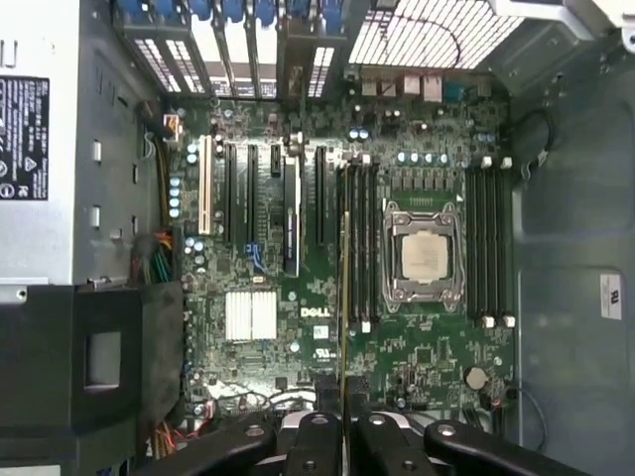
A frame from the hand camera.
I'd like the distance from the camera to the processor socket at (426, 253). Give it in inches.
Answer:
Approx. 14.3 in
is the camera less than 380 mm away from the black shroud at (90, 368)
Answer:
Yes
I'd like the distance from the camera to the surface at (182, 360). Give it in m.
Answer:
Approx. 0.322 m
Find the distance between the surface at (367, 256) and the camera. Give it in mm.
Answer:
Approx. 363 mm
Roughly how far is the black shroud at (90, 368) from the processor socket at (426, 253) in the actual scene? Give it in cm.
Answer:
Approx. 27.7 cm
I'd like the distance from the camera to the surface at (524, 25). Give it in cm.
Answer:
Approx. 27.4 cm
